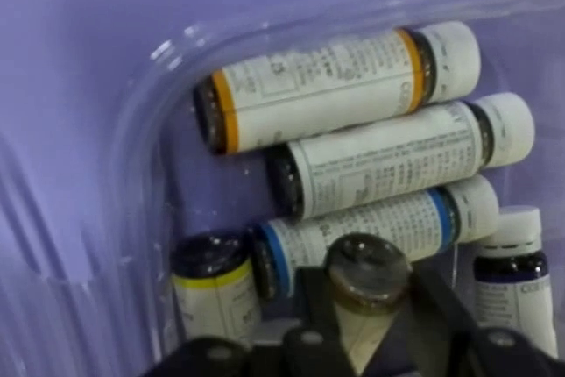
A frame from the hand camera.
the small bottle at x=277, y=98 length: 8 cm.
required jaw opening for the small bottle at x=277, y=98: 2 cm.
